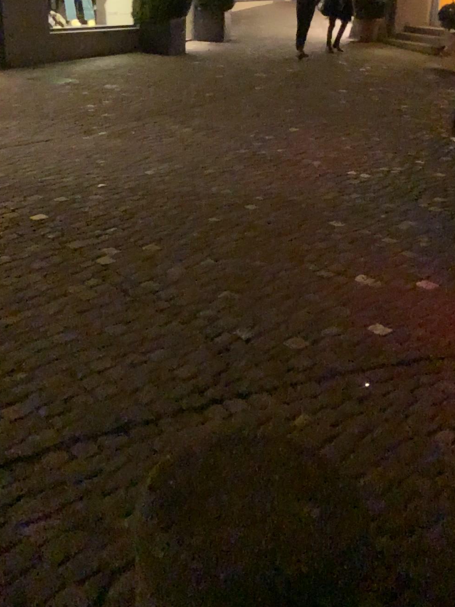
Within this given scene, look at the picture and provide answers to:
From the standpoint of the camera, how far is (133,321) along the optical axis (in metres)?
3.23

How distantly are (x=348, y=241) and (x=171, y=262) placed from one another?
1078 mm

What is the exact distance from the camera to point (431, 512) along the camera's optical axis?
2.14m

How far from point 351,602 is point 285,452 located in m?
0.34

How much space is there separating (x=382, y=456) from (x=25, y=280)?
1.98 metres

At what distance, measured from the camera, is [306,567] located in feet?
4.67

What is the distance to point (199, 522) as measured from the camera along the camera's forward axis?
4.89ft

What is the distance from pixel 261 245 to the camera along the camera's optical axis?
4.13m

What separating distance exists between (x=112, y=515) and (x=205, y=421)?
561mm

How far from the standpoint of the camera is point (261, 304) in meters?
3.44

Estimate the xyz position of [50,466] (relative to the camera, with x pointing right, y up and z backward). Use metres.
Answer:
(-0.55, -0.50, -2.30)

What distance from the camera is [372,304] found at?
3.49 m

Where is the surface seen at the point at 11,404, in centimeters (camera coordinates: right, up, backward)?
(-76, -36, -260)

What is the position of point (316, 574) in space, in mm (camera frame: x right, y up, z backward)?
(171, -518, -1443)

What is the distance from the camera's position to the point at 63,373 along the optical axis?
281 cm

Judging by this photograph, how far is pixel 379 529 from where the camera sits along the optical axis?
2.04 metres
